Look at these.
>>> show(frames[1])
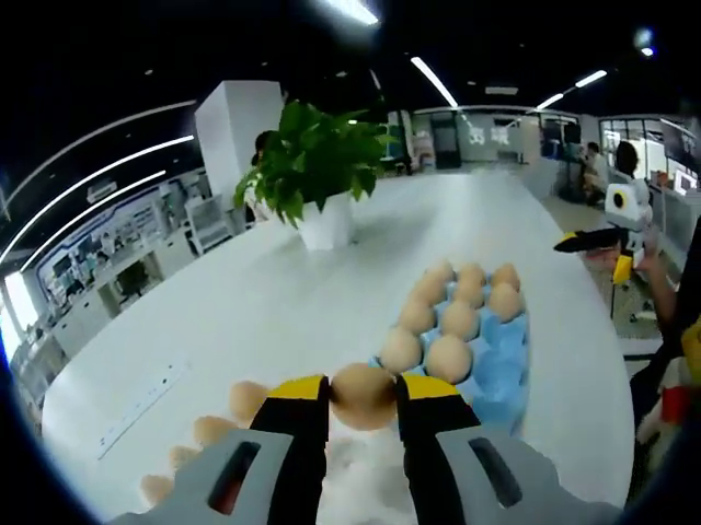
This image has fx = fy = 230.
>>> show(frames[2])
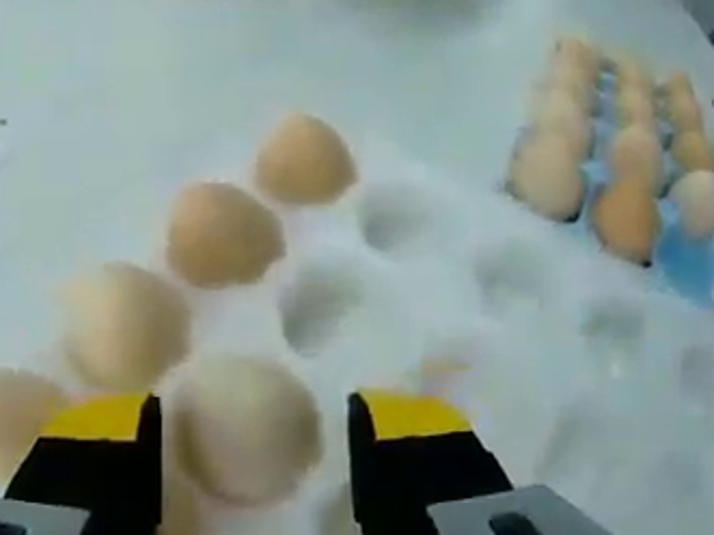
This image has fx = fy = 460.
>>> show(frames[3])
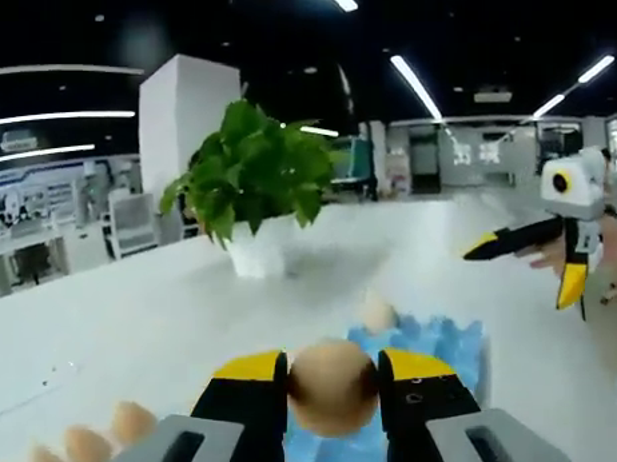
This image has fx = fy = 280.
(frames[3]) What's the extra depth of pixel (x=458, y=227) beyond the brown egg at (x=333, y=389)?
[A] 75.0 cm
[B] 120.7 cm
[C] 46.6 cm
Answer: A
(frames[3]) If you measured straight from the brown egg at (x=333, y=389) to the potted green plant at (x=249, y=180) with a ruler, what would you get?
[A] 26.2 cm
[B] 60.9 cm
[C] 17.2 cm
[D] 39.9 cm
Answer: D
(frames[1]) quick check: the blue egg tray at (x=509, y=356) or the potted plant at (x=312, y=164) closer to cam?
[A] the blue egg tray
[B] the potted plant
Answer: A
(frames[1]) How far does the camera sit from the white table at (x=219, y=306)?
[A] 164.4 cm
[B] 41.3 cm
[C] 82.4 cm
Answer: B
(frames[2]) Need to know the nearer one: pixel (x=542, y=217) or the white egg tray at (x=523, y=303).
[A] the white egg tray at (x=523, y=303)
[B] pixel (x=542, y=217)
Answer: A
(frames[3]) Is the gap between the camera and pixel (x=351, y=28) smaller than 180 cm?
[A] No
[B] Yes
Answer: A
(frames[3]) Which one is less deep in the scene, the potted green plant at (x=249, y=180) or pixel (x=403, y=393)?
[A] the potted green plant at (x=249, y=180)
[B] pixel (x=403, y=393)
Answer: B
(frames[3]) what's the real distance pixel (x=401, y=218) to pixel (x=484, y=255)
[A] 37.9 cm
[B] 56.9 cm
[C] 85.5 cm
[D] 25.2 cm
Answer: C
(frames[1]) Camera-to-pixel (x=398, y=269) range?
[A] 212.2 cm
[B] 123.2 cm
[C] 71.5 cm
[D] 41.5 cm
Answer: D
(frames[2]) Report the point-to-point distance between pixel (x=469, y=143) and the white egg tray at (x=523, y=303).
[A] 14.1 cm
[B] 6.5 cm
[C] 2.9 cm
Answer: A
